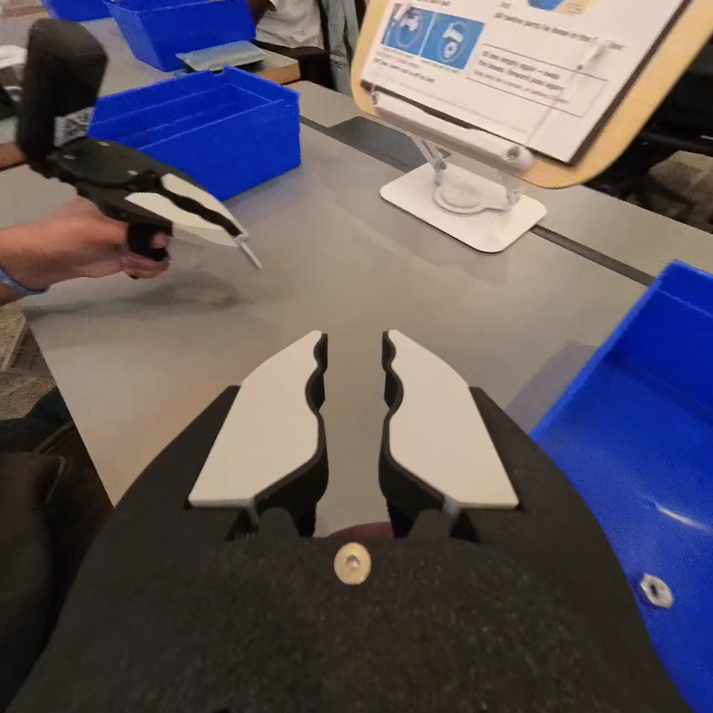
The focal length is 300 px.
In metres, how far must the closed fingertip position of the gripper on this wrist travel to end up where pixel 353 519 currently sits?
0.167

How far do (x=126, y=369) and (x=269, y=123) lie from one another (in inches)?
16.16

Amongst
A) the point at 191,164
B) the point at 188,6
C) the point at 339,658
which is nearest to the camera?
the point at 339,658

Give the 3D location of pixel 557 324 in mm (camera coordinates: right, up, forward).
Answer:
(231, 37, 344)

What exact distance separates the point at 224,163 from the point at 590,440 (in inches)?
22.61

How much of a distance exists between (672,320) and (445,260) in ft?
0.770

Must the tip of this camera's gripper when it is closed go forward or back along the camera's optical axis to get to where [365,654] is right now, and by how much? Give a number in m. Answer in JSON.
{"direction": "back", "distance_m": 0.103}

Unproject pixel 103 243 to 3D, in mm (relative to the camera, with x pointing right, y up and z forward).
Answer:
(-240, 107, 284)

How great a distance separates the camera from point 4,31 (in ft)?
3.309

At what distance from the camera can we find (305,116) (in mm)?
670

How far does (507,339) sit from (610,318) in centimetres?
13.1

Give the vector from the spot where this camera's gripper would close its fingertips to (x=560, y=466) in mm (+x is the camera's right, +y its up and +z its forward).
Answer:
(174, -103, 111)

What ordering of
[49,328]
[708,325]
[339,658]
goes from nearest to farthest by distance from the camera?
[339,658]
[708,325]
[49,328]

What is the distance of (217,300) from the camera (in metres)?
0.367

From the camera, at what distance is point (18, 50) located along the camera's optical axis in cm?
86.3

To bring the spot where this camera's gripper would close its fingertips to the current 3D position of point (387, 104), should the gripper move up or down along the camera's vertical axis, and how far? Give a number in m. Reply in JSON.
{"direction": "up", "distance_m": 0.290}

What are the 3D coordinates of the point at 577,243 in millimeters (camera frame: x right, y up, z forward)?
(312, 159, 423)

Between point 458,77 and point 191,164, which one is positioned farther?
point 191,164

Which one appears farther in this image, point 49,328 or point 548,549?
point 49,328

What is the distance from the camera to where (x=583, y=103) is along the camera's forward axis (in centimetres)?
26.5

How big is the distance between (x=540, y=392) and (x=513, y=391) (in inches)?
1.02

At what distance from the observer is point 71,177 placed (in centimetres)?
24.8

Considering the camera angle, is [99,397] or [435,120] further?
[435,120]

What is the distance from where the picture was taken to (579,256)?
0.408m

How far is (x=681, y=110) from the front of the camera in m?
1.179

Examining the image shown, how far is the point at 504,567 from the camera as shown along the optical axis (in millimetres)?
49

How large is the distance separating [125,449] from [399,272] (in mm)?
351
